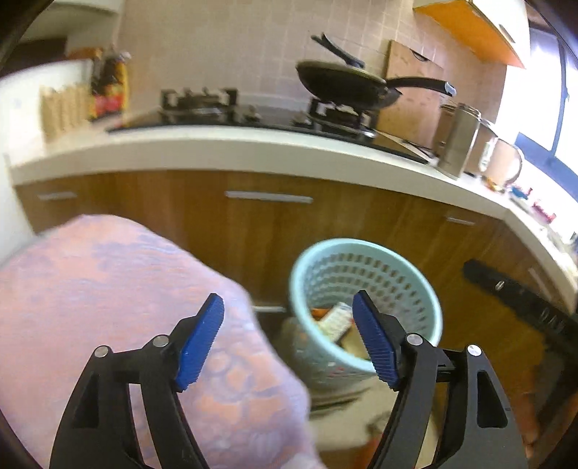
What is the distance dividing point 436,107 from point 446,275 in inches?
29.58

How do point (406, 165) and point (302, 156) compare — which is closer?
point (302, 156)

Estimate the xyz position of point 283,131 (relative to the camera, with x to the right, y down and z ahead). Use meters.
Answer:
(-0.011, -0.183, 0.368)

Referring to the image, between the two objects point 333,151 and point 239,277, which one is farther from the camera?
point 239,277

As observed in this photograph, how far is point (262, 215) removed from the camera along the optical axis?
0.40m

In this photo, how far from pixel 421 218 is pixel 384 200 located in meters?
0.13

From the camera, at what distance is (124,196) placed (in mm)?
326

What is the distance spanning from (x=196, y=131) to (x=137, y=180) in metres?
0.13

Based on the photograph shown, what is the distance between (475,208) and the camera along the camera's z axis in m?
0.43

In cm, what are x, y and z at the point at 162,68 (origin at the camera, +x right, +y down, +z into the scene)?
(-49.3, -65.2, 58.0)

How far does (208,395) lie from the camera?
0.441ft

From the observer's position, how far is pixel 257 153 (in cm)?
31.2

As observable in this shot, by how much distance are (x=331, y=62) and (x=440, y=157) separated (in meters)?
0.34

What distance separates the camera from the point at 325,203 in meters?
0.40

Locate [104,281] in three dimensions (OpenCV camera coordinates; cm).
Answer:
(-21.0, 5.3, 18.6)

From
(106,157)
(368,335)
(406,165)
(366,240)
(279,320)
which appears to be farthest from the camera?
(279,320)

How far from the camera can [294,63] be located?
0.66 meters

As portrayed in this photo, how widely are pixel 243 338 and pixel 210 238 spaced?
0.27m

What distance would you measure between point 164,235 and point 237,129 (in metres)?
0.25

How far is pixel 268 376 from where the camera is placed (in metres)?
0.16

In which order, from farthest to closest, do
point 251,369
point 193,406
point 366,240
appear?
point 366,240 > point 251,369 > point 193,406

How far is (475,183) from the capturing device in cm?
51.3

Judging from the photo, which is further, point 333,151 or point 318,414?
point 318,414
